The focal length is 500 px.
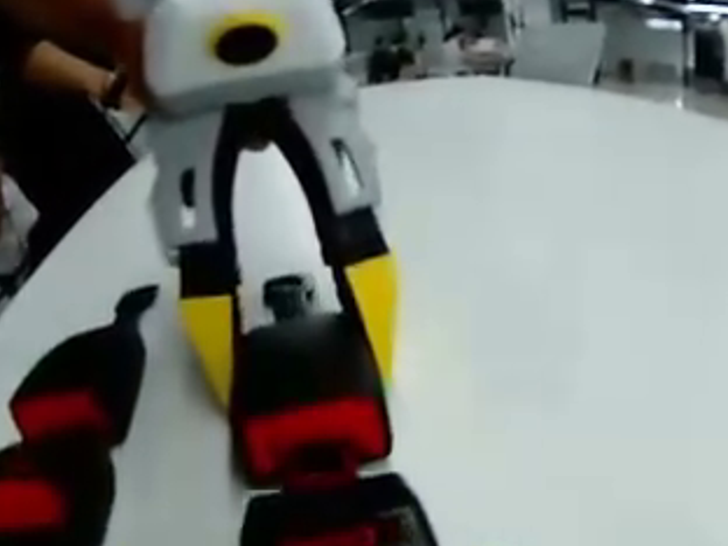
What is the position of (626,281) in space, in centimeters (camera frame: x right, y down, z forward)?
(14.9, 0.0, 25.3)

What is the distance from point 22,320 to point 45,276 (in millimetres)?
90

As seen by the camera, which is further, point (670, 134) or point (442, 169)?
point (670, 134)

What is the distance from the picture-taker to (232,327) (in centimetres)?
18.1

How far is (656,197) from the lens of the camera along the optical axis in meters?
0.381

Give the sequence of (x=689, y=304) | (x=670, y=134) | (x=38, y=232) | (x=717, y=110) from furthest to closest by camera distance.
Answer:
(x=717, y=110), (x=38, y=232), (x=670, y=134), (x=689, y=304)

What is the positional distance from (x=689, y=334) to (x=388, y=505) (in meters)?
0.180

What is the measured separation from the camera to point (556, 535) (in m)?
0.122

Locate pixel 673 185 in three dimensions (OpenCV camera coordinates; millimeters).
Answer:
(303, -98, 413)

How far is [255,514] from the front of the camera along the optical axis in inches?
4.39

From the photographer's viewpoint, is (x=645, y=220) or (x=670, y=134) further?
(x=670, y=134)

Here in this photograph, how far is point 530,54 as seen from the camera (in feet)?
4.957

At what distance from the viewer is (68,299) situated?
12.77 inches

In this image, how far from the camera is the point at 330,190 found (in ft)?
0.629

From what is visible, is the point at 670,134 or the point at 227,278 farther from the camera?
the point at 670,134

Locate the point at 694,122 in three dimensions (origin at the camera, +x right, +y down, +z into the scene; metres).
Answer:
(0.646, -0.323, 0.783)

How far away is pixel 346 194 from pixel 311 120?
0.034 m

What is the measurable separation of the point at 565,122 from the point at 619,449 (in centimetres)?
68.7

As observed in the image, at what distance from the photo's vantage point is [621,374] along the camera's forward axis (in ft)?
0.602

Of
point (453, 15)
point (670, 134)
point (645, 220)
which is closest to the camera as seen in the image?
point (645, 220)

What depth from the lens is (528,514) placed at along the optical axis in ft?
0.430

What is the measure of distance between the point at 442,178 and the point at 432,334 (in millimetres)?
268

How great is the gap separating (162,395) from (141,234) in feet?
0.895
